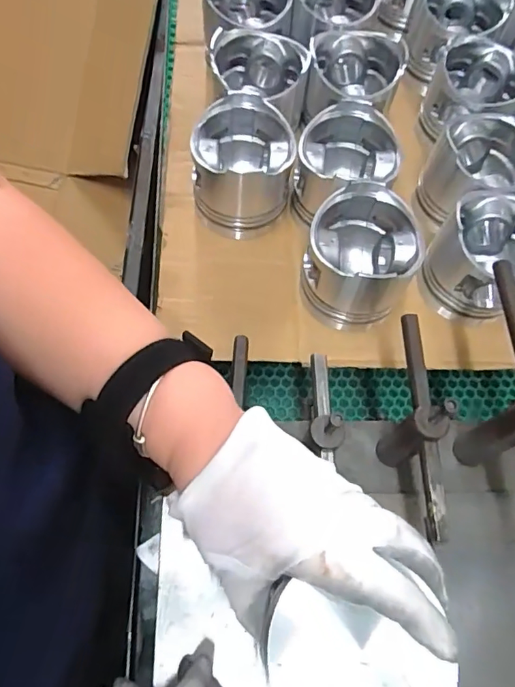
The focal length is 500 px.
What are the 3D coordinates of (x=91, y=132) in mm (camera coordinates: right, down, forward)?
(-611, -776, 1832)

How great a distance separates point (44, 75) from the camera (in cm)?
171.6

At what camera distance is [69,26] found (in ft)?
5.167

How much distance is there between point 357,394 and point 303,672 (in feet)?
1.048

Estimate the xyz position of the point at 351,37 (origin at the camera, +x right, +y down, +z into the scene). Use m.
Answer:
(0.094, -0.305, 0.496)

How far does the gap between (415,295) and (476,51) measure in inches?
10.65

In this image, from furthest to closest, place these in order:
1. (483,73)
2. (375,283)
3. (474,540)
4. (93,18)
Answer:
(93,18) > (483,73) > (375,283) > (474,540)

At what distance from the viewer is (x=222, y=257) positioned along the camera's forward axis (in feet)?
1.550

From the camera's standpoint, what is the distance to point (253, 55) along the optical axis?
498mm

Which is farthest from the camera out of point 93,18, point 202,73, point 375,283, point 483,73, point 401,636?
point 93,18

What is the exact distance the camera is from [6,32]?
1.632 m

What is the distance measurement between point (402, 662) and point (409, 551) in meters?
0.049

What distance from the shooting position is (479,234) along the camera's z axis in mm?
454

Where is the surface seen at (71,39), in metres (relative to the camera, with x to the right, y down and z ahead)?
(-0.602, -0.981, 1.608)

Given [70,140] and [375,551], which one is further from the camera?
[70,140]

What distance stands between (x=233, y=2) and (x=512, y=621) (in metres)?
0.625

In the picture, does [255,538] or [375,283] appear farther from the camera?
[375,283]

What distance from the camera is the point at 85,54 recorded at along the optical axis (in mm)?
1631

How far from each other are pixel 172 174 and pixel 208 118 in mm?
81

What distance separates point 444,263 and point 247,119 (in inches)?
8.72

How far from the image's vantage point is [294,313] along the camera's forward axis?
438 millimetres

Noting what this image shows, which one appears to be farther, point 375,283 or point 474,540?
point 375,283

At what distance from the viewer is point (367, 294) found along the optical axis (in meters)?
0.411
